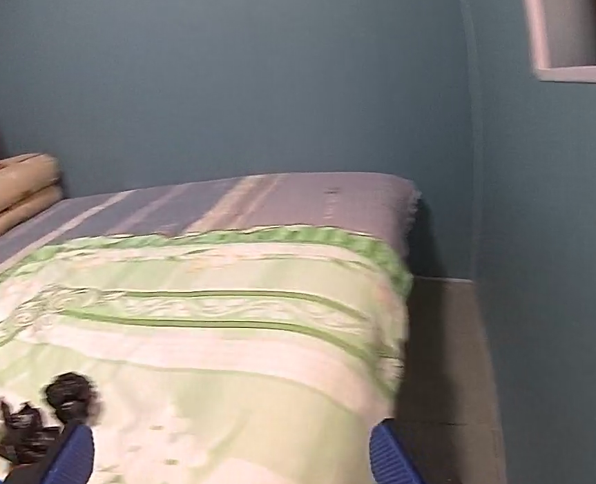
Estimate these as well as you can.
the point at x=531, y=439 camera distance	2.3 ft
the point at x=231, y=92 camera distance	5.7 ft
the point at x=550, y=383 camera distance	2.2 ft
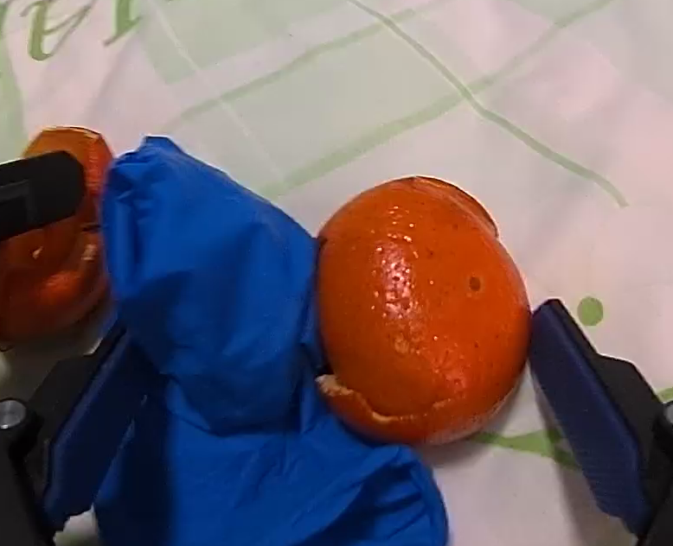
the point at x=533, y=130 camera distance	0.5 ft
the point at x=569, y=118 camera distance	0.5 ft
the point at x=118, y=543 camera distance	0.3 ft
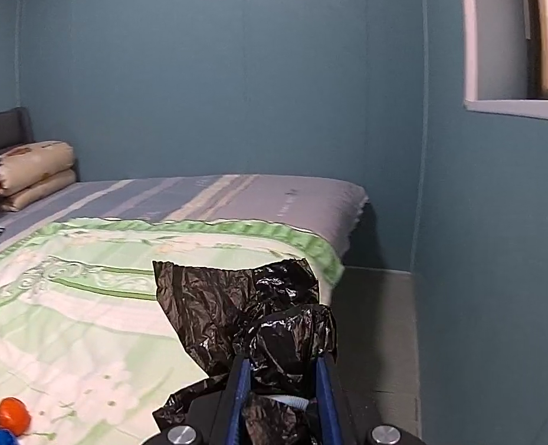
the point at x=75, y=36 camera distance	6.2 ft
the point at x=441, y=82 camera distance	3.7 ft
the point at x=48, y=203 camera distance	5.6 ft
